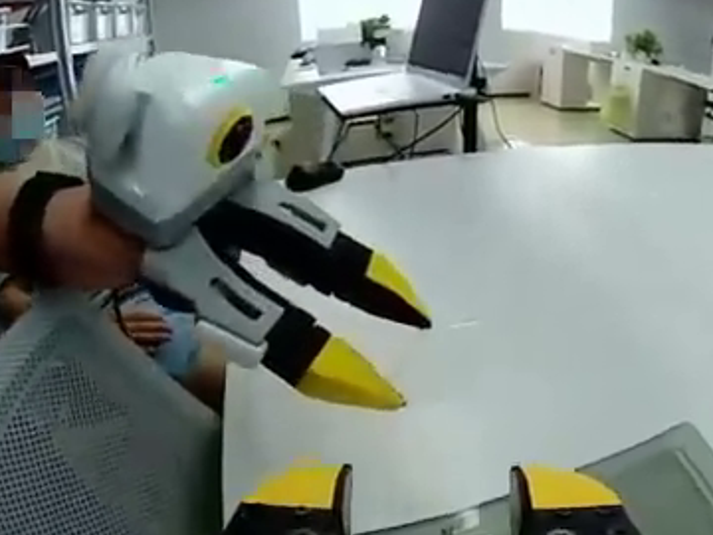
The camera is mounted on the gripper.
Q1. quick q: the point at [371, 242] under 65 centimeters from the cam?
A1. Yep

Q2. Tell me the distance between the camera and the point at [153, 191]. A rough figure will do.
A2. 14 centimeters

Q3. Please determine whether the point at [533, 24] is closer to the camera than the point at [434, 308].
A3. Nope

Q4. distance camera the point at [597, 123]
A rough figure will do.
A4. 360 centimeters

